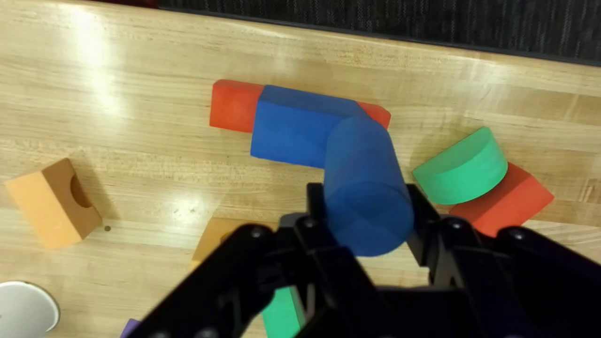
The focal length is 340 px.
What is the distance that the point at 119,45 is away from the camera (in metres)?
0.303

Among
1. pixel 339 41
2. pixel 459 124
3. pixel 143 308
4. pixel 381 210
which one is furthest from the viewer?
pixel 143 308

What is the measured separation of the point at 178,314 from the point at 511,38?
1484 millimetres

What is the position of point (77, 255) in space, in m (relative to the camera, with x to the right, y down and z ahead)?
(-0.245, 0.095, 0.378)

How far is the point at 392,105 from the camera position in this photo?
321 millimetres

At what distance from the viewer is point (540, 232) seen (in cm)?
36.9

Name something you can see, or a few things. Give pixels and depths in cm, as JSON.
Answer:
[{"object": "blue cylinder", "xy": [368, 188], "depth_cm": 13.9}, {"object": "long red block", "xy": [235, 105], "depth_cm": 27.6}, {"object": "red brick", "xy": [504, 202], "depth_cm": 31.3}, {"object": "holed orange block", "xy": [211, 237], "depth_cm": 32.6}, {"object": "bench", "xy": [141, 155], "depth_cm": 33.8}, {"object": "blue block", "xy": [296, 126], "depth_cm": 21.3}]

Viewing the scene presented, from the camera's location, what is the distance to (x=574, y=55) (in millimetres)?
1258

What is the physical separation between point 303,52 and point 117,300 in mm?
347

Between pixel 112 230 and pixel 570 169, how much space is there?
47.4cm

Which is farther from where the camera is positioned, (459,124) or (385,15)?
(385,15)

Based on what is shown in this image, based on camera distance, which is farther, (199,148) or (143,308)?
(143,308)

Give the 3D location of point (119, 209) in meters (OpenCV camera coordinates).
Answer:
(-0.188, 0.042, 0.359)

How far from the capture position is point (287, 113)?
0.210 metres

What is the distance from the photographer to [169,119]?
32.6cm

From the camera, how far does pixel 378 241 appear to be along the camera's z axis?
144 mm

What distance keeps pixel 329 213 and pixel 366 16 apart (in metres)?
1.236

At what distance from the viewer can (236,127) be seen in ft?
0.935
